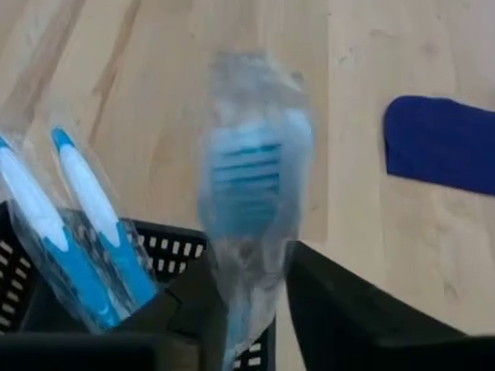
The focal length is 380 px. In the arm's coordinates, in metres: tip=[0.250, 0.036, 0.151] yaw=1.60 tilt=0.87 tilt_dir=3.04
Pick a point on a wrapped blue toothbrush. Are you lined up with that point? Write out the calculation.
Wrapped blue toothbrush: pixel (246, 200)
Going straight down, the gripper lands at: (254, 254)
Offset right in the image ~ -0.007 m
Offset up in the image ~ 0.005 m
Image right, in the arm's axes = (cos(yaw), sin(yaw)) = (cos(1.60), sin(1.60)) = (-0.029, 1.000)
Image up, in the arm's axes = (-sin(yaw), cos(yaw)) = (-1.000, -0.029)
Move = offset right * image right + offset up * image up = -0.007 * (-0.029, 1.000) + 0.005 * (-1.000, -0.029) = (-0.005, -0.007) m
Target = tip + move = (0.250, 0.036) + (-0.005, -0.007) = (0.245, 0.029) m
Length of the move = sqrt((-0.005)**2 + (-0.007)**2) = 0.009 m
Lined up (within 0.02 m)? 0.009 < 0.02, so yes
